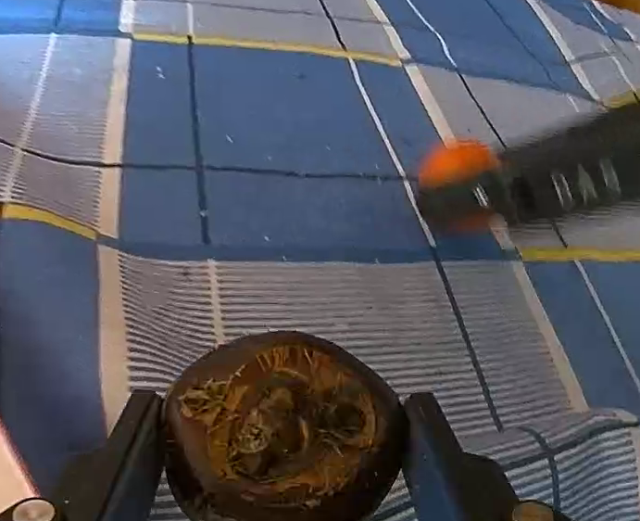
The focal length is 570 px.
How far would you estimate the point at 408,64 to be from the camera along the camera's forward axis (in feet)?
1.116

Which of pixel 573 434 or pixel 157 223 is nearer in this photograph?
pixel 573 434

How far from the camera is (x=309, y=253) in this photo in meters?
0.220

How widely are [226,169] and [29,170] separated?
0.083 m

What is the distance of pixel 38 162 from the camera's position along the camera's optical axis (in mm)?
207

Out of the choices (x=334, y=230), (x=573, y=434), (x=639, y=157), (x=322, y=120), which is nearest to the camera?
(x=639, y=157)

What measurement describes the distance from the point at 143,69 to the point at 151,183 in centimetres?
8.5

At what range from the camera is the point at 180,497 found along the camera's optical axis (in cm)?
10.0

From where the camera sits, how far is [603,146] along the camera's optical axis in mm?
133

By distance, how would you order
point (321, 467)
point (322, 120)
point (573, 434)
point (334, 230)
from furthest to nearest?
point (322, 120), point (334, 230), point (573, 434), point (321, 467)

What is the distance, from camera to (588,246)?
270 mm

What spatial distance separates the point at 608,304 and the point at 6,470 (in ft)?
0.821

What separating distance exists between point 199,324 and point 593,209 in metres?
0.127

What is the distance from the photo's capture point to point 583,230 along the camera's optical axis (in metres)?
0.277

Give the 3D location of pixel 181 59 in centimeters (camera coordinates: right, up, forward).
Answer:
(-7.3, 10.7, 28.4)

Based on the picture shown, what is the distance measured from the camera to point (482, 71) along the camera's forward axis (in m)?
0.360

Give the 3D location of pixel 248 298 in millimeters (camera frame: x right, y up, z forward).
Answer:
(-25, -13, 198)

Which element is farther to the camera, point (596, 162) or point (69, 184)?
point (69, 184)

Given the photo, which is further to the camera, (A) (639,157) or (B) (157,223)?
(B) (157,223)

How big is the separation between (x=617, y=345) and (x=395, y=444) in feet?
0.562

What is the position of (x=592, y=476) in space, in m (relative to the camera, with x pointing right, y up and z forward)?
(0.090, -0.071, 0.162)

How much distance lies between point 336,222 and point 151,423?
14.8 centimetres

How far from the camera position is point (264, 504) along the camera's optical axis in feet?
0.297
